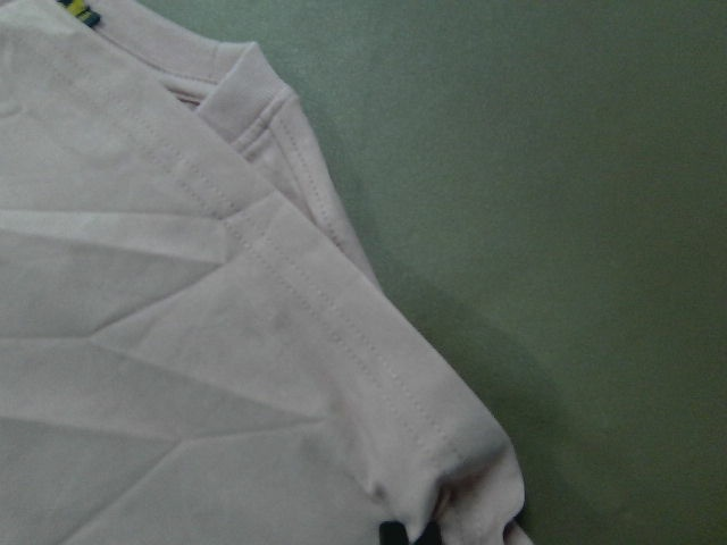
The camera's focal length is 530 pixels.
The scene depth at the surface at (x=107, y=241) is 16.3cm.
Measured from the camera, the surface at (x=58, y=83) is 17.3cm away.
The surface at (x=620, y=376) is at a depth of 15.2cm.
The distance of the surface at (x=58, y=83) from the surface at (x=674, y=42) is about 20.1cm.
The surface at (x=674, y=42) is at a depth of 16.7cm.
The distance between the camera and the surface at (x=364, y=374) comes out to 15.3cm.
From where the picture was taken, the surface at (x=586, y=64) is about 16.8cm away.
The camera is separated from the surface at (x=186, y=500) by 15.1cm.
